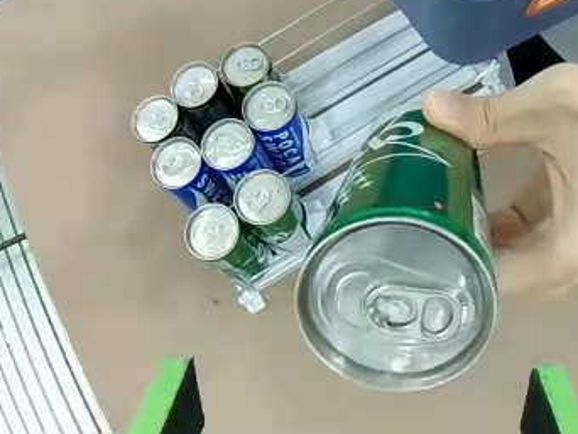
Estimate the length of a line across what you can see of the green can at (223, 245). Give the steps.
Real span: about 4.2 cm
Edge pixels: (208, 261), (241, 228)
Apparent span = sqrt((241 - 208)^2 + (261 - 228)^2) = 47 px
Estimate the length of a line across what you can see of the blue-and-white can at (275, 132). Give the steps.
Real span: about 4.6 cm
Edge pixels: (260, 142), (302, 116)
Apparent span = sqrt((302 - 260)^2 + (142 - 116)^2) = 49 px
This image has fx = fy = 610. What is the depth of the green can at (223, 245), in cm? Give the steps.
Depth = focal length * real span / apparent span = 610 * 4.2 / 47 = 54.5 cm
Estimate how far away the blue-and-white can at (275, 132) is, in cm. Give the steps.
Depth = focal length * real span / apparent span = 610 * 4.6 / 49 = 57.3 cm
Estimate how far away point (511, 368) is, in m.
0.599
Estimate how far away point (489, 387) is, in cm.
59.6
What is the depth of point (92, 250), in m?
0.693
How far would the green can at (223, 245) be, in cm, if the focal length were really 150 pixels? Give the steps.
Depth = focal length * real span / apparent span = 150 * 4.2 / 47 = 13.4 cm
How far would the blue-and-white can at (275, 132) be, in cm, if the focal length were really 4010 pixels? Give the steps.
Depth = focal length * real span / apparent span = 4010 * 4.6 / 49 = 376.4 cm
